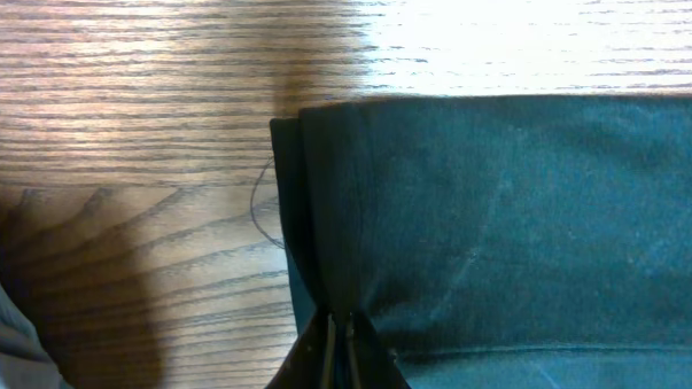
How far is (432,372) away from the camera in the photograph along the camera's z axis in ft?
0.587

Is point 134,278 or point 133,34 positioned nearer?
point 133,34

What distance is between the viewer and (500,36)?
131 millimetres

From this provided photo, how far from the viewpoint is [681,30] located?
0.131m

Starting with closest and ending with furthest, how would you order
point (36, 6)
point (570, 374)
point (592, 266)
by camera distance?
point (36, 6) → point (592, 266) → point (570, 374)

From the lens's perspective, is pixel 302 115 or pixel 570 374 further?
pixel 570 374

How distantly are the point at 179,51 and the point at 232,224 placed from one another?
7.0 cm

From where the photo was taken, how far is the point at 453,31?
13.1 centimetres

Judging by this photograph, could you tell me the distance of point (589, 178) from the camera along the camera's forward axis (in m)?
0.147

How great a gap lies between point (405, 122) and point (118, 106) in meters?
0.109

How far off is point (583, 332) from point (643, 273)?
0.036m

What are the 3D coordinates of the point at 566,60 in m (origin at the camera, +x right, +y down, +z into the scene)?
(0.080, -0.049, 0.134)

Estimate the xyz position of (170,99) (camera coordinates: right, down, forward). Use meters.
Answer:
(-0.066, -0.036, 0.139)

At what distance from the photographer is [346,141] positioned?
14.3 cm

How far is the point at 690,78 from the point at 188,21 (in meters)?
0.182

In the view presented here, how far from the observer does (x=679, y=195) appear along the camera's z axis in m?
0.149

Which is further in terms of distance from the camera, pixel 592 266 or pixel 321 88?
pixel 592 266

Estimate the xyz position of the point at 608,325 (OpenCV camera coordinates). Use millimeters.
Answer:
(120, 60, 170)

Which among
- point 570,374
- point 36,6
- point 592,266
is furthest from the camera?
point 570,374

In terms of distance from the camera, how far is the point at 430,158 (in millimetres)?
146

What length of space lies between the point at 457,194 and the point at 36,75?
167 mm

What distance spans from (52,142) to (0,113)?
0.020 m

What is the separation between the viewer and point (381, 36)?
0.131 meters
